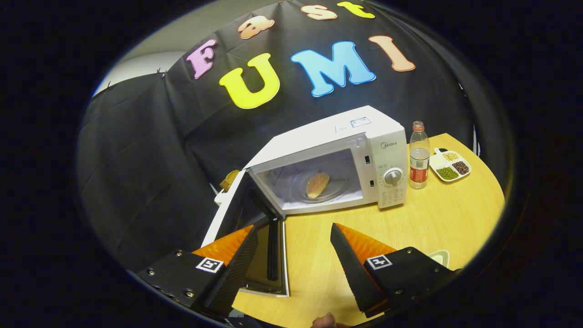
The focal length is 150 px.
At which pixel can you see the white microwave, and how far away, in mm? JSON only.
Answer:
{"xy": [346, 137], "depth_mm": 284}

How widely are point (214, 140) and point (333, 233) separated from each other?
0.91 meters

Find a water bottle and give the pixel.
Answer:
(419, 157)

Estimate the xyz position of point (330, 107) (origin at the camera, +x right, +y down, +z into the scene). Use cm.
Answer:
(18.1, -31.9, 62.1)

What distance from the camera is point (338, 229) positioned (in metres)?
0.13

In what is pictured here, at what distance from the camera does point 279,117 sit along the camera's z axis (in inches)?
27.48

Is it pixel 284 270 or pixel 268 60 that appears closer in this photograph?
pixel 284 270

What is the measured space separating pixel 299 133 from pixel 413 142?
34.8 centimetres

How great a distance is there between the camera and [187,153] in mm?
799

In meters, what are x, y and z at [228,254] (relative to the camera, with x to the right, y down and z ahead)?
(-0.046, 0.073, 0.082)

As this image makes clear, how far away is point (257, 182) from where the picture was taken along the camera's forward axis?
0.41m

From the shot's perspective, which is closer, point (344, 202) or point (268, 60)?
point (344, 202)

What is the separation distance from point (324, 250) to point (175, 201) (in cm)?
99.0

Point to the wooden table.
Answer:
(423, 214)

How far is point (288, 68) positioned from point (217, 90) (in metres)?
0.43

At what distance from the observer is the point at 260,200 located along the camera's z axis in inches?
16.04

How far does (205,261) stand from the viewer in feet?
0.20

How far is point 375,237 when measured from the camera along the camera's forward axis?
0.898 feet

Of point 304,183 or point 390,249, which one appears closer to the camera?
point 390,249

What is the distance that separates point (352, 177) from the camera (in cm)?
46.1
